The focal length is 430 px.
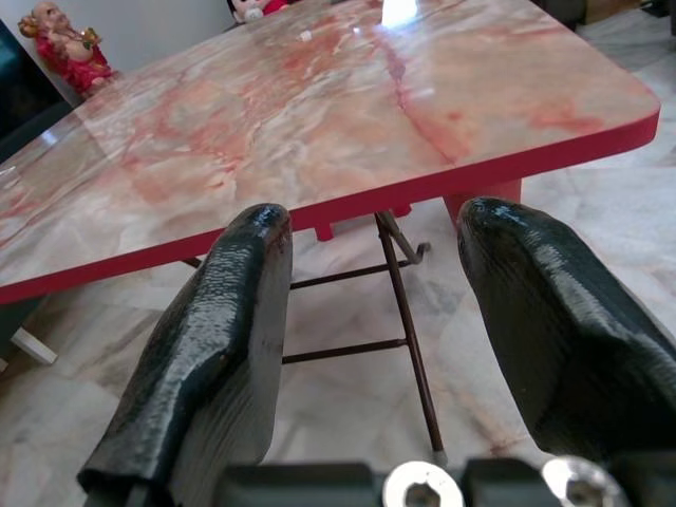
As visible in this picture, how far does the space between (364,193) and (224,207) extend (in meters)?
0.112

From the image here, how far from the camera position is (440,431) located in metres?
0.868

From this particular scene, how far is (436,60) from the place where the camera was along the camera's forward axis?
1.280 feet

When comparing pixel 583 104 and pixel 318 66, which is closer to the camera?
pixel 583 104

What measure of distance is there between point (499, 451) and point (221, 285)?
89.6cm

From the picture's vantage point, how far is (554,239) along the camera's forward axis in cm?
6.7

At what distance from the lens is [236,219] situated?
0.283 feet

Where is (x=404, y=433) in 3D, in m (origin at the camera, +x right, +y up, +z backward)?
(0.148, -0.386, -0.890)

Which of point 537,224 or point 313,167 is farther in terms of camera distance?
point 313,167

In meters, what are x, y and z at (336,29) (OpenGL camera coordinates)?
(0.006, 0.322, -0.628)

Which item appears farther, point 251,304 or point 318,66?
point 318,66

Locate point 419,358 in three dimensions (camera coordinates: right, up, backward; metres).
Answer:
(0.177, -0.224, -0.872)

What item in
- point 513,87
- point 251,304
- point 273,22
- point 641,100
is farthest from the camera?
point 273,22

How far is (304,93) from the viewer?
45.0 centimetres

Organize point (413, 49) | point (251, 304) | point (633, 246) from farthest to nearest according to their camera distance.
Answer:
1. point (633, 246)
2. point (413, 49)
3. point (251, 304)

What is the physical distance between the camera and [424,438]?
2.852ft

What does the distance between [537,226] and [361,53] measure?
0.471 m

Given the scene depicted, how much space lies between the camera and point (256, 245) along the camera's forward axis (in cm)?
7.3

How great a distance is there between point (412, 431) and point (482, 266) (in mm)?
897

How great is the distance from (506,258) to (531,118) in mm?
226

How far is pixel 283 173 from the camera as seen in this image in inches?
12.77

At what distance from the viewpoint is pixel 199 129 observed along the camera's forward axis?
19.22 inches

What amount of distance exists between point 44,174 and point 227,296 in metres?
0.663
